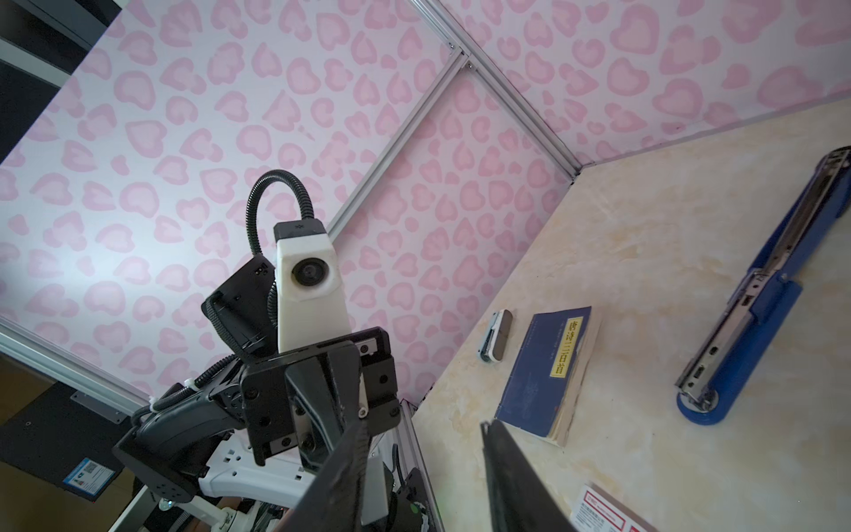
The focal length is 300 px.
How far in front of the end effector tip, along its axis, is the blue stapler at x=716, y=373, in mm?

Estimated 142 millimetres.

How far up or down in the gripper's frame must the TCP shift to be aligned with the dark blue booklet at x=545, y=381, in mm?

Go 246 millimetres down.

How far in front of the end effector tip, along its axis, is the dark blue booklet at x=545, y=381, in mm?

Estimated 253 millimetres.

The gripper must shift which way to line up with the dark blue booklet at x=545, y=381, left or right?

Right, that's it.

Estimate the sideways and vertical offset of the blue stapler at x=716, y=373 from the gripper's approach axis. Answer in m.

Move 0.278 metres to the right and 0.122 metres down.

